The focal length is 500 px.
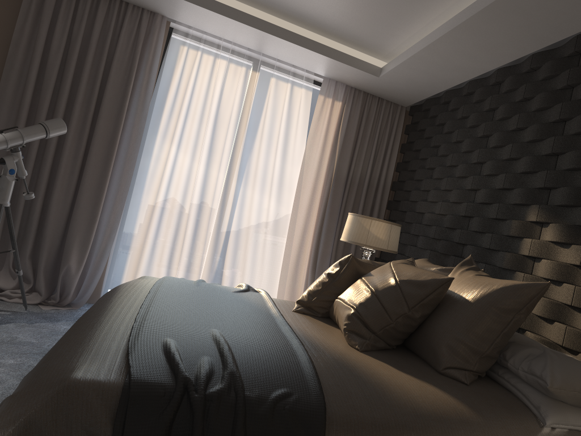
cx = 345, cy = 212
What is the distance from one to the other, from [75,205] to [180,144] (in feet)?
3.19

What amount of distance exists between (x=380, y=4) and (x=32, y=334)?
3.16m

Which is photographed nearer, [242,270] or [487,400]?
[487,400]

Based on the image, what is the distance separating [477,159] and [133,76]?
283 cm

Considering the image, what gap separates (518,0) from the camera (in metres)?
2.66

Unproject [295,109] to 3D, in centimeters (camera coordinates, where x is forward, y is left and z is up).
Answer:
(476, 47, 98)

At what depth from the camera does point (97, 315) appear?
1.94 metres

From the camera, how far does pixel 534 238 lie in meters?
2.86

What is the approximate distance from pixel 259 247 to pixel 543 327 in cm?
282

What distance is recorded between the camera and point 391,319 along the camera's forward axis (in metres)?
2.19

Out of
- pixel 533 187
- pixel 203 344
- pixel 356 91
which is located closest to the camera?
pixel 203 344

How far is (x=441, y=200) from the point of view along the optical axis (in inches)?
159

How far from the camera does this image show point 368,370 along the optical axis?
1.84 m

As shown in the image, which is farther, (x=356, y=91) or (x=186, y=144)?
(x=356, y=91)

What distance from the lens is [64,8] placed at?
3893 mm

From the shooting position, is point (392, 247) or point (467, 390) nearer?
point (467, 390)

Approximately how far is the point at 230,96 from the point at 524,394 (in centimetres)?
355

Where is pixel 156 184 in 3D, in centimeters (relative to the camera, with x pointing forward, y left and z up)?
(428, 162, 25)

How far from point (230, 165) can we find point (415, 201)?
1.71 meters

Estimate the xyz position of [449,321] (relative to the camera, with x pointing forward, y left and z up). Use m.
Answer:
(2.12, -0.44, -0.46)

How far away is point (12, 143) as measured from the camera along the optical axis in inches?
128

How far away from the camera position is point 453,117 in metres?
4.21

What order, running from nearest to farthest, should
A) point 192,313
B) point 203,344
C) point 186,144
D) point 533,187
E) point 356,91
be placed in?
point 203,344, point 192,313, point 533,187, point 186,144, point 356,91
